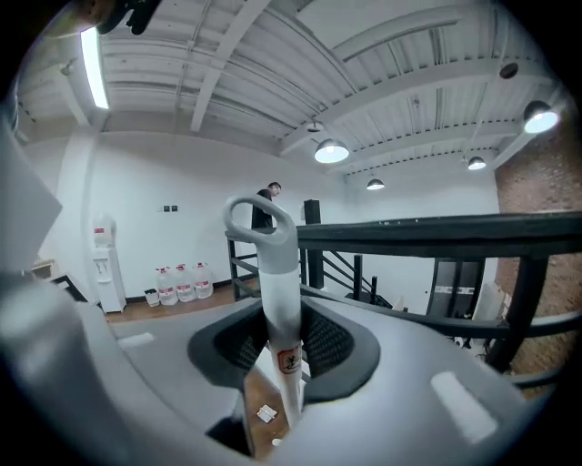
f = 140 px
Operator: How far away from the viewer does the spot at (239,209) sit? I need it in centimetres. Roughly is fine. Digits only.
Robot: 251
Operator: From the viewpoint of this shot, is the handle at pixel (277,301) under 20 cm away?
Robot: Yes.
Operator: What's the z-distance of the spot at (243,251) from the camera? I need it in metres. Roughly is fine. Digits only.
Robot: 2.57
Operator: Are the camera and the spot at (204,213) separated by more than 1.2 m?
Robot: Yes.
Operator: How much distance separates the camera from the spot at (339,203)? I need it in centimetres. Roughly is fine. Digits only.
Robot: 501
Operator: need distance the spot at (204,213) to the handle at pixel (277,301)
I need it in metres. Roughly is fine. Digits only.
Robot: 2.49
